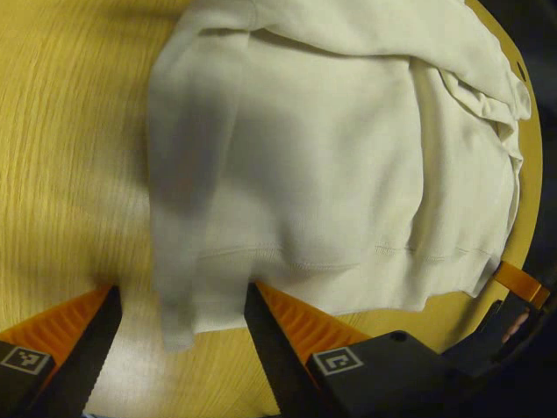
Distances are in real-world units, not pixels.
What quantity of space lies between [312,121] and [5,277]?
0.256 meters

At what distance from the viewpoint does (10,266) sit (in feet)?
0.419

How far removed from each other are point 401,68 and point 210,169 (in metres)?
0.199

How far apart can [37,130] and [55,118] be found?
16 mm

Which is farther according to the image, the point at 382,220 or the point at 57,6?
the point at 382,220

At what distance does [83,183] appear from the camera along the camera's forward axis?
5.52 inches

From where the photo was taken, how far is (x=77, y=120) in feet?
0.424

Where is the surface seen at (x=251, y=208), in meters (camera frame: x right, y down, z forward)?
(-0.017, 0.000, 0.177)

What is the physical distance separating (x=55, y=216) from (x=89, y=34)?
14.2cm

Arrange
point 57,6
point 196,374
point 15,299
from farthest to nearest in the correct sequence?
point 196,374, point 15,299, point 57,6

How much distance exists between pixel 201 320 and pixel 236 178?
0.118 meters

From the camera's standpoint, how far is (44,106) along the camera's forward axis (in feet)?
0.382

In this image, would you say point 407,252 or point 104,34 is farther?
point 407,252

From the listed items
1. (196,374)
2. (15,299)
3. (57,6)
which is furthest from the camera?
(196,374)

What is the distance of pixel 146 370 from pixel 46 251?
0.508ft

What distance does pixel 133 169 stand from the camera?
0.497 feet

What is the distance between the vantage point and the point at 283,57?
16.6cm

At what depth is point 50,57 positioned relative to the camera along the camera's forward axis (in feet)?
0.356

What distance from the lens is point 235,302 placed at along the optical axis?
0.188 meters

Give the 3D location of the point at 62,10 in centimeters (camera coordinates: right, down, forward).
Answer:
(-13.4, -15.5, 10.1)

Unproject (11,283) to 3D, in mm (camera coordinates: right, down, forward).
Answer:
(-186, 74, 130)

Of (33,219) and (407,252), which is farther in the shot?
(407,252)

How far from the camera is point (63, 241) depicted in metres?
0.142
